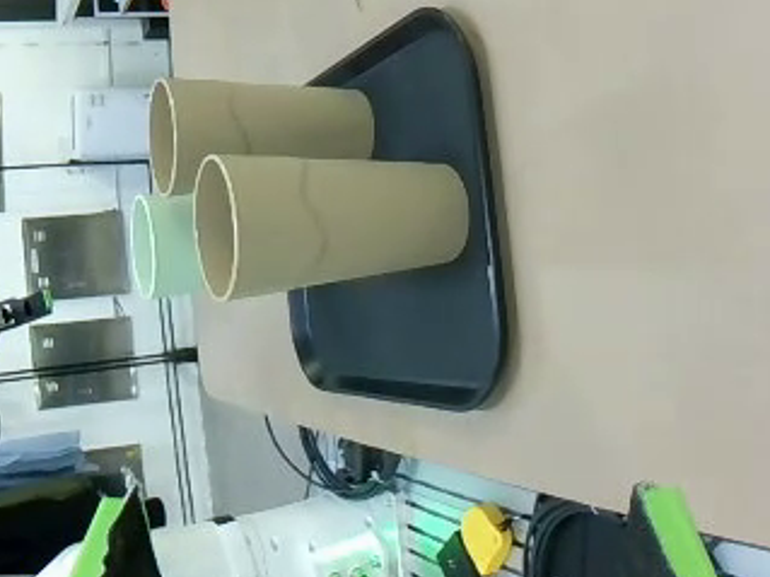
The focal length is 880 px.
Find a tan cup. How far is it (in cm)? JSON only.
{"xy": [203, 119], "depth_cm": 58.3}
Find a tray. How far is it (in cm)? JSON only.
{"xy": [411, 336], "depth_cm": 62.2}
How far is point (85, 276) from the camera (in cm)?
420.7
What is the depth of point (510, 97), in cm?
50.1
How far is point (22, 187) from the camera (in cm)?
406.2
